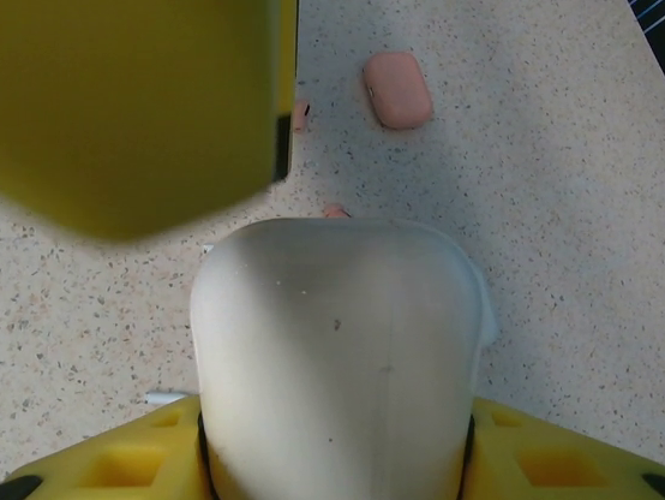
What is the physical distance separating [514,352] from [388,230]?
30.6 cm

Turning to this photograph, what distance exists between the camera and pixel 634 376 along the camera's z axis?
1.205 feet

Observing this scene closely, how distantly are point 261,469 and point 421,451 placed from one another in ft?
0.08

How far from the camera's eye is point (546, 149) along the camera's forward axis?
1.321ft

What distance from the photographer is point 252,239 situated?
6.7 centimetres

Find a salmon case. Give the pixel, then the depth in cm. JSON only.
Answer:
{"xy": [397, 89], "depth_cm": 34.2}

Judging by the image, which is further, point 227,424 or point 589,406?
point 589,406

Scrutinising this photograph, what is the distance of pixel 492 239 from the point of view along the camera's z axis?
0.36m

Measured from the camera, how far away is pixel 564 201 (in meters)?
0.39

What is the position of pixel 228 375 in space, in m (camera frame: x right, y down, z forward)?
(-0.014, 0.017, 0.064)

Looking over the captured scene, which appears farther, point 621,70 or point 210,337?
point 621,70

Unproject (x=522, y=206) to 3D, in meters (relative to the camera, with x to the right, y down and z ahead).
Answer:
(0.152, -0.035, 0.376)

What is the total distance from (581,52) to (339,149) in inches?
11.57

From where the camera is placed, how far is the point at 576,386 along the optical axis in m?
0.35

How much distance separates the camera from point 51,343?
244 mm

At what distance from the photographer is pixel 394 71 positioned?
345mm

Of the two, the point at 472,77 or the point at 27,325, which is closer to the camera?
the point at 27,325

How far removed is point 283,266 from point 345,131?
29.1 centimetres
